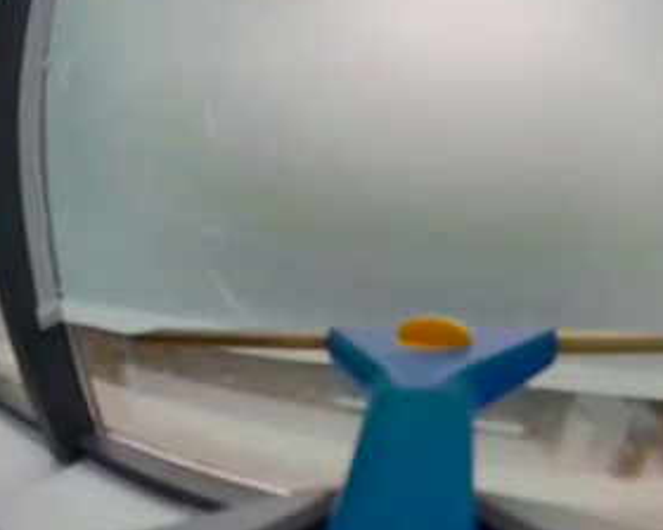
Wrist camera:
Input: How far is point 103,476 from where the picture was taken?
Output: Somewhere near 72.7 cm.
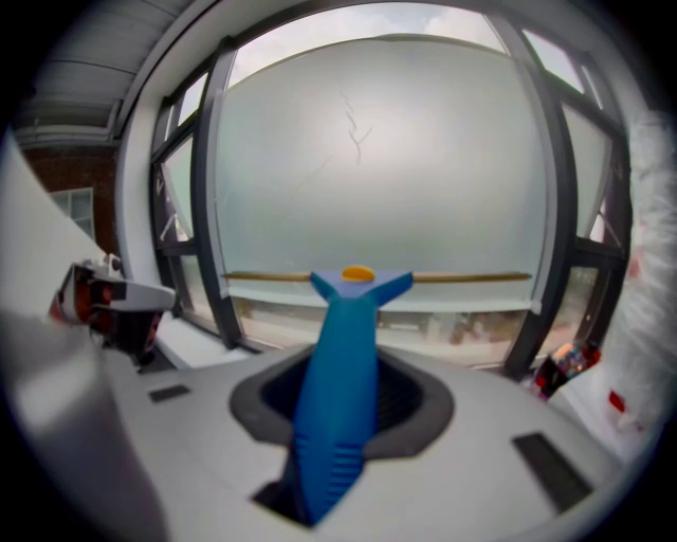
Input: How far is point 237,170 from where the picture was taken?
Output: Somewhere near 64.0 cm.
